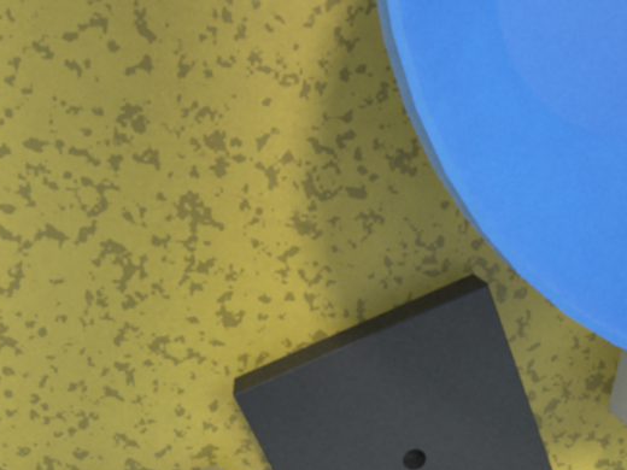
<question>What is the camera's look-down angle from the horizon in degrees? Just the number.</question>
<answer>78</answer>
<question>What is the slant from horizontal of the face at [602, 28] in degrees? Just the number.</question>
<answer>0</answer>
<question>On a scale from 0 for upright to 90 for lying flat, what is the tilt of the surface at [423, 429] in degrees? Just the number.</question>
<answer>90</answer>
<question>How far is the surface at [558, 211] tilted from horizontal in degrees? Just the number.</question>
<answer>49</answer>
